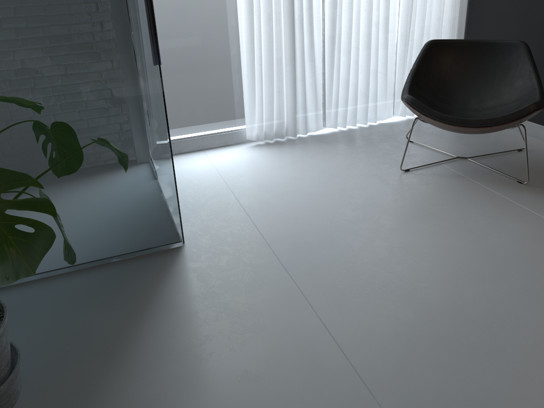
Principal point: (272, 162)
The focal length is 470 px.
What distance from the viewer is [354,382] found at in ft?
4.67

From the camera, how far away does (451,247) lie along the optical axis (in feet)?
6.76

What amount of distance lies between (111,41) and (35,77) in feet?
0.99

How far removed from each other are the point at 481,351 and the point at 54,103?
5.69 ft

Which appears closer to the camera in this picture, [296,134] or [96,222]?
[96,222]

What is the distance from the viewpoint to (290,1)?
310cm

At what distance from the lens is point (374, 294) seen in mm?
1797

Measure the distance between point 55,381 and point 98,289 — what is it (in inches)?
18.2

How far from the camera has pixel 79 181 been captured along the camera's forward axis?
6.28 feet

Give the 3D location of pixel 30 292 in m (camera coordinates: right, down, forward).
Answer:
(-0.98, 0.53, 1.91)

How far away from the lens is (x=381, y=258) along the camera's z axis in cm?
201

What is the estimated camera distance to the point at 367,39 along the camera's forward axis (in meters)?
3.40

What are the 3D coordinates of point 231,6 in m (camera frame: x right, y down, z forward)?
(-0.27, -1.04, 3.12)

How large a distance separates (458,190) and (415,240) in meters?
0.61

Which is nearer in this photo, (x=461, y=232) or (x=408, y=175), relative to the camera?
(x=461, y=232)

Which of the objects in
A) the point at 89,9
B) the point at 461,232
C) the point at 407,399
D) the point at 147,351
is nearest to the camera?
the point at 407,399

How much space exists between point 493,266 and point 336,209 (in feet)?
2.61

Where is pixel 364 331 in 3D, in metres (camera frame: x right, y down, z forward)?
(0.32, 0.58, 1.62)

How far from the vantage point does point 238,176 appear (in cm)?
289

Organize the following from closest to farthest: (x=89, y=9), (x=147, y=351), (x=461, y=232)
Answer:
(x=147, y=351) < (x=89, y=9) < (x=461, y=232)

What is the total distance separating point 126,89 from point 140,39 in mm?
205

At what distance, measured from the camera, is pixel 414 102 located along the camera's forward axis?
263 cm
